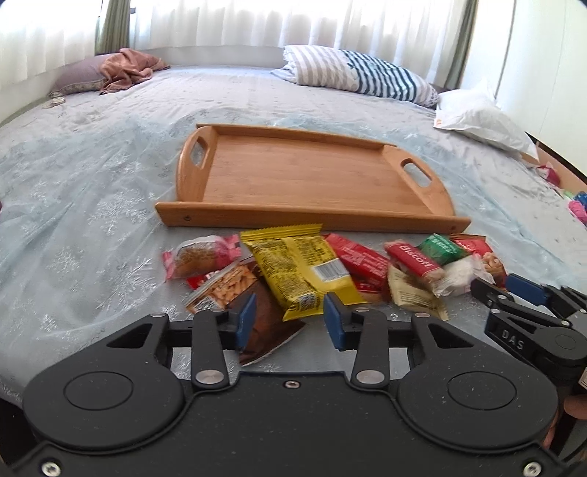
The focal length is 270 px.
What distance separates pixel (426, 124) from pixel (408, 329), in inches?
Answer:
42.5 in
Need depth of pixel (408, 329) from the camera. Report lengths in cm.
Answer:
9.2 cm
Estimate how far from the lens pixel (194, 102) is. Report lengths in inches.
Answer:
25.5 in
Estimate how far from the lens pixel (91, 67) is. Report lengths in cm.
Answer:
79.5 cm
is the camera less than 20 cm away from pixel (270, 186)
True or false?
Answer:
False
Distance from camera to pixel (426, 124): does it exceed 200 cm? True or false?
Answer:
False
